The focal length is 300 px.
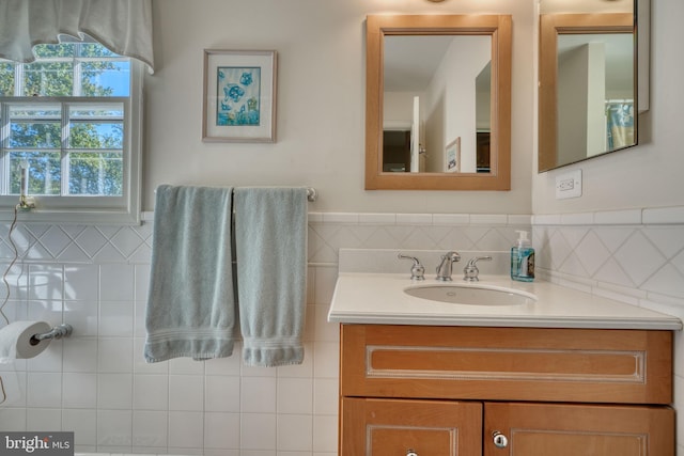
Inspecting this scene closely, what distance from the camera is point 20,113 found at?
128 centimetres

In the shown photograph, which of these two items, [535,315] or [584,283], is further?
[584,283]

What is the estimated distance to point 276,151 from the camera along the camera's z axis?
48.3 inches

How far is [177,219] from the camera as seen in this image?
116 centimetres

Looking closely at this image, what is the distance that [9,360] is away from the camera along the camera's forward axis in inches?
43.6

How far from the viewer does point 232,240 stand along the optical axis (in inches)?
46.1

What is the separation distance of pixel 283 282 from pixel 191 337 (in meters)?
0.40

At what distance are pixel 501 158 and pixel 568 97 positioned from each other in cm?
27

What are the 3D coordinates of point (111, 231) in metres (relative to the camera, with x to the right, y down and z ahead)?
(-0.94, 0.01, 1.24)

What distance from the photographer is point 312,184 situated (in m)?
1.22

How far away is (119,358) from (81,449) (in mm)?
410

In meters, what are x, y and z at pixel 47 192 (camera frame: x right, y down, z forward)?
(-1.23, -0.15, 1.27)

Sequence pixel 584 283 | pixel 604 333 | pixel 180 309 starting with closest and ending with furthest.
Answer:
pixel 604 333 → pixel 584 283 → pixel 180 309

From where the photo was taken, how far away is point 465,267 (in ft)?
3.73

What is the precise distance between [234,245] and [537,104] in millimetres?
1279

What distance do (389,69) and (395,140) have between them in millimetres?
274

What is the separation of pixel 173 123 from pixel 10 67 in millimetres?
772

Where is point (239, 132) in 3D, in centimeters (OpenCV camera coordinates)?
(-41, -38, 123)

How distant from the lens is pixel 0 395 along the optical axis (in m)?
1.20

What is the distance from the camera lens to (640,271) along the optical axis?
0.75 metres

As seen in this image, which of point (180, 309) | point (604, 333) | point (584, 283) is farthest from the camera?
point (180, 309)

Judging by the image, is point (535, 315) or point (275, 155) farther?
point (275, 155)
